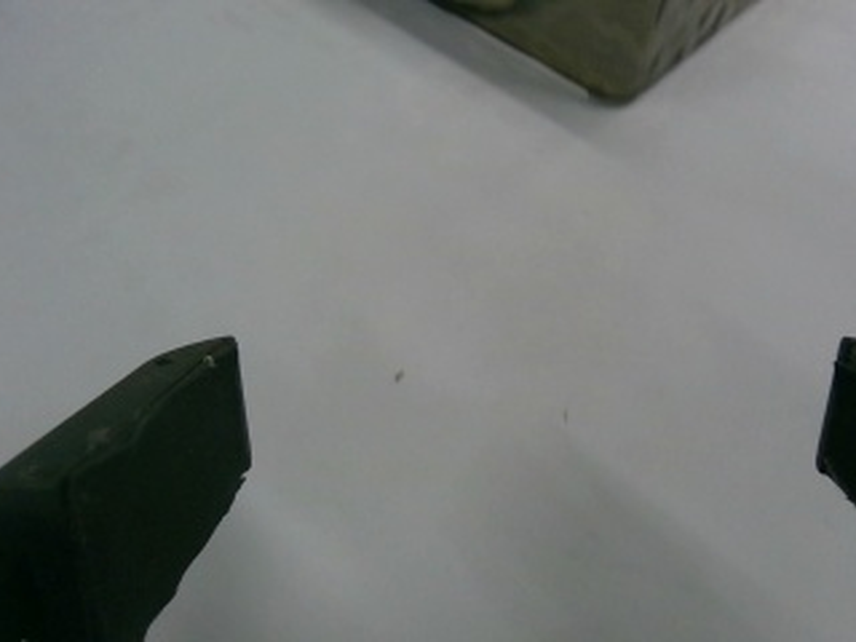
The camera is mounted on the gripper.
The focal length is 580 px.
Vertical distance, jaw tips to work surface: 3.9 cm
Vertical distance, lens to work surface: 13.9 cm
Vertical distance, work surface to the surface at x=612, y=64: 1.8 cm
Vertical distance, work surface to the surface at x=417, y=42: 0.0 cm
